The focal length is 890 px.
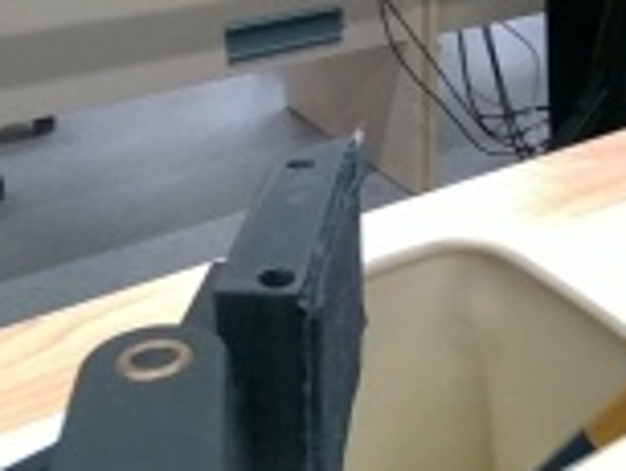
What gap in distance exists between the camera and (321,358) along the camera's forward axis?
78 mm

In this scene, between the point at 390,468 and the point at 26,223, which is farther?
the point at 26,223

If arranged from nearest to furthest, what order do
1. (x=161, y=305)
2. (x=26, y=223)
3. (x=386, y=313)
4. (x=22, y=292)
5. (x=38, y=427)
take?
(x=386, y=313)
(x=38, y=427)
(x=161, y=305)
(x=22, y=292)
(x=26, y=223)

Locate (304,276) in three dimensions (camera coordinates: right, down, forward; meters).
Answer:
(0.000, 0.003, 0.076)

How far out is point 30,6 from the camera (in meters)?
1.290

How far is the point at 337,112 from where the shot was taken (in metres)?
1.947

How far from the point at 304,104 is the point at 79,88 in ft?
2.617

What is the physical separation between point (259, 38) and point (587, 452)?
137.4 centimetres

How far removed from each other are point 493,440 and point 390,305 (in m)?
0.048

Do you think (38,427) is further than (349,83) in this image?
No

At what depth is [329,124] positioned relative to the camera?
201.0cm

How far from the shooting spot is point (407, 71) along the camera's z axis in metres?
1.620

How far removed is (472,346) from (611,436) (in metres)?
0.065

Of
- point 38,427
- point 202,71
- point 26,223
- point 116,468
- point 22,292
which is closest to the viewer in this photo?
point 116,468

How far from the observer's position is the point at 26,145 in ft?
6.822

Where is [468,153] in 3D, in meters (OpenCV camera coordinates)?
(0.327, -0.171, 1.825)

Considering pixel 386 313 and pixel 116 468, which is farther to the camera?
pixel 386 313

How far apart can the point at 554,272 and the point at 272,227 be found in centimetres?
11.2

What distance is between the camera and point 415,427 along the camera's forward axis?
216 mm

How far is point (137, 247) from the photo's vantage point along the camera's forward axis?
1.659 meters

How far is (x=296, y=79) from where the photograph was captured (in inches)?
82.49

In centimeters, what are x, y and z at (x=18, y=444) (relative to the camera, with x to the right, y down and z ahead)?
(-9.6, 6.8, 31.5)

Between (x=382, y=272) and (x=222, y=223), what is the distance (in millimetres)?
1532
